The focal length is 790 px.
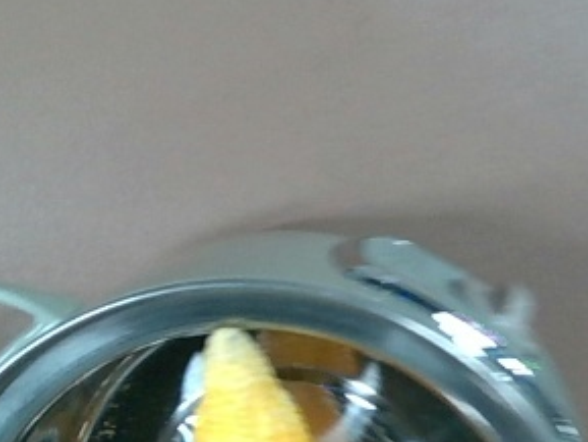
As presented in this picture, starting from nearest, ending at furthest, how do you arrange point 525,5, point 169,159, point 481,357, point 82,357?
1. point 481,357
2. point 82,357
3. point 525,5
4. point 169,159

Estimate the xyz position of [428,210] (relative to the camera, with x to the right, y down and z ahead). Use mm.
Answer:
(63, -5, 366)

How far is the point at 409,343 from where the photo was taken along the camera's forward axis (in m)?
0.238

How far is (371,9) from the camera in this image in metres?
0.364

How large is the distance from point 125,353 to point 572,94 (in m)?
0.227

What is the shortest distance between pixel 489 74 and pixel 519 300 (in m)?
0.106

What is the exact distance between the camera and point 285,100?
0.373 meters

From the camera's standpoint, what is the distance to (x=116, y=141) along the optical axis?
1.271ft

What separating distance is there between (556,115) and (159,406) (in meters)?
0.224

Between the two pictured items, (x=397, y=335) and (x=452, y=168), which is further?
(x=452, y=168)

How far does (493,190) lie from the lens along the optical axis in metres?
0.360

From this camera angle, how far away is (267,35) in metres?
0.372

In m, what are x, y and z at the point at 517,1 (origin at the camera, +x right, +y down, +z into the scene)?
(0.102, -0.100, 0.353)

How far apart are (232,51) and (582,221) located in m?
0.180

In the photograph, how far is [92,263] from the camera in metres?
0.394

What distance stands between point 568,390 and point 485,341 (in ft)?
0.479

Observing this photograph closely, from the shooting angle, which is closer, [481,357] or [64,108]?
[481,357]

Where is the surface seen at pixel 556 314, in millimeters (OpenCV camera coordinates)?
(124, 44, 359)

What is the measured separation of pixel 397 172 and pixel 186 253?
4.23 inches

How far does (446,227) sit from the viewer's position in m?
0.364

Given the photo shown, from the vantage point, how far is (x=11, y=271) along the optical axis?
0.400 m

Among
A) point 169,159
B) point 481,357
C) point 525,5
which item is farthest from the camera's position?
point 169,159

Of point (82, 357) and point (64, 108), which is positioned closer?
point (82, 357)
